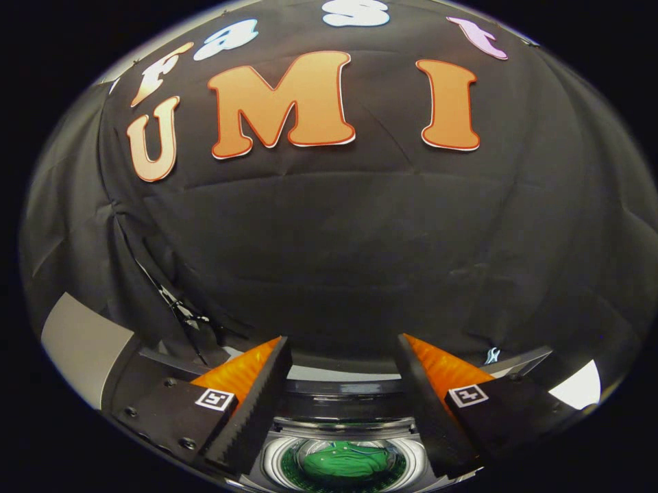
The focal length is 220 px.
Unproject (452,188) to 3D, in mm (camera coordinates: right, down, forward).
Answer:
(325, -181, 514)

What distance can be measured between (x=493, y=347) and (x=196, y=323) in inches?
60.95

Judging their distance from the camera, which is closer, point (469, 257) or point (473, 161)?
point (473, 161)

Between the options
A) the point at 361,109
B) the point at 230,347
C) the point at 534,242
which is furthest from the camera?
the point at 230,347

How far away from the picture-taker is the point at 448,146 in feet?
1.508

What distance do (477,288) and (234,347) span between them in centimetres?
125.7

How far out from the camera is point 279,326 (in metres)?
0.896

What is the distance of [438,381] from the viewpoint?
0.262 feet

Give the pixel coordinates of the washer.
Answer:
(337, 405)

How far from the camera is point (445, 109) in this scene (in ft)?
1.342

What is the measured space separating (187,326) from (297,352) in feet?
2.018

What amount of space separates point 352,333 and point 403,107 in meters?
0.904

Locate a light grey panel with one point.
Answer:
(78, 342)

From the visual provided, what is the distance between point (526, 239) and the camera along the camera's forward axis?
0.526 m

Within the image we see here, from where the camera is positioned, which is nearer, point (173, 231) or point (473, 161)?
point (473, 161)

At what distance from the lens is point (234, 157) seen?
54.7cm

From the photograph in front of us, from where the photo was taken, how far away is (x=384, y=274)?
674 mm

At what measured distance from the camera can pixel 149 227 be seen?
749 mm

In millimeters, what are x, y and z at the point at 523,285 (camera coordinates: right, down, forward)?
(722, 160, 592)
